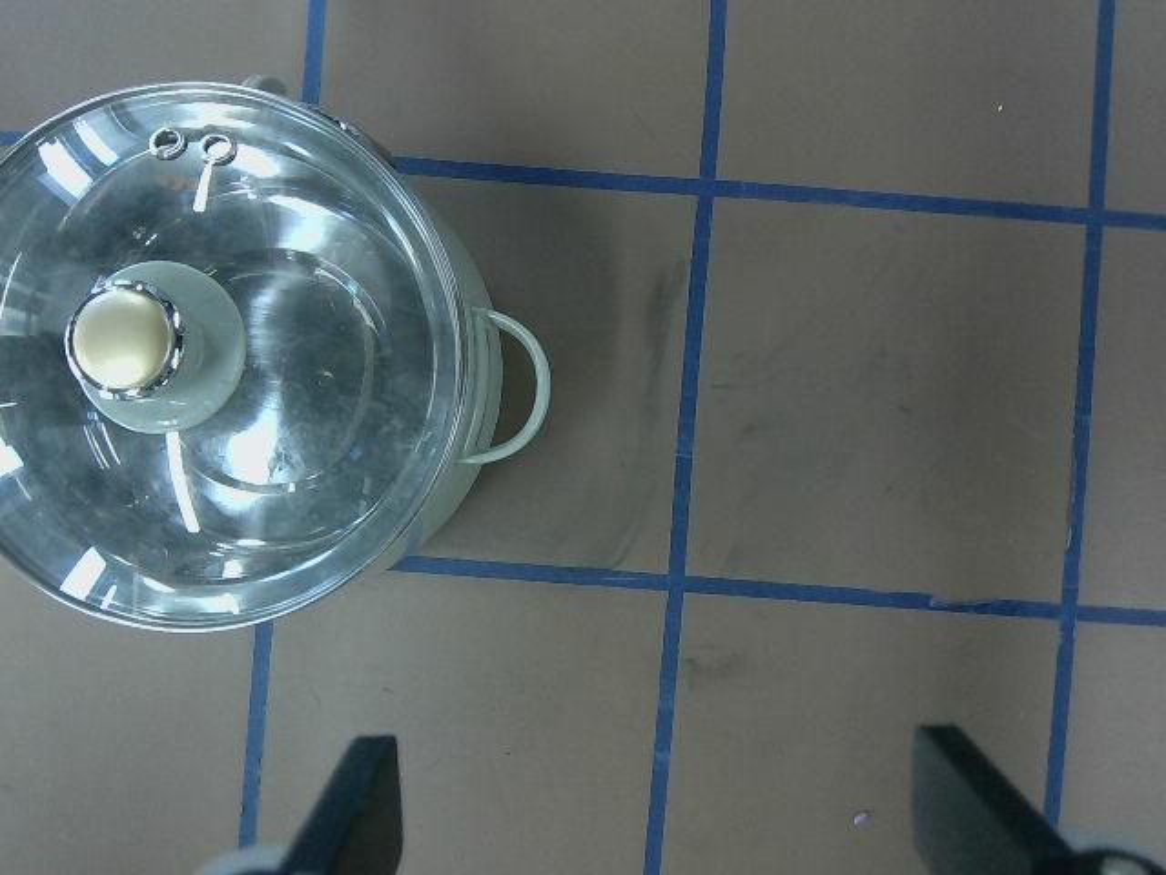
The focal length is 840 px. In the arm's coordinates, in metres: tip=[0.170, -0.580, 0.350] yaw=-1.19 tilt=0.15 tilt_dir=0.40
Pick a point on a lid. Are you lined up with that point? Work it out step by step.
Lid: at (232, 341)
Where the gripper would land: (612, 568)
Offset right in the image ≈ -0.154 m
Offset up in the image ≈ 0.109 m
Image right, in the arm's axes = (cos(yaw), sin(yaw)) = (cos(-1.19), sin(-1.19)) = (0.372, -0.928)
Image up, in the arm's axes = (-sin(yaw), cos(yaw)) = (0.928, 0.372)
Move = offset right × image right + offset up × image up = -0.154 × (0.372, -0.928) + 0.109 × (0.928, 0.372) = (0.044, 0.183) m
Goal = tip + move = (0.170, -0.580) + (0.044, 0.183) = (0.214, -0.397) m
Length of the move = √(0.044² + 0.183²) = 0.188 m
Lined up (within 0.02 m)? 0.188 ≥ 0.02, so no
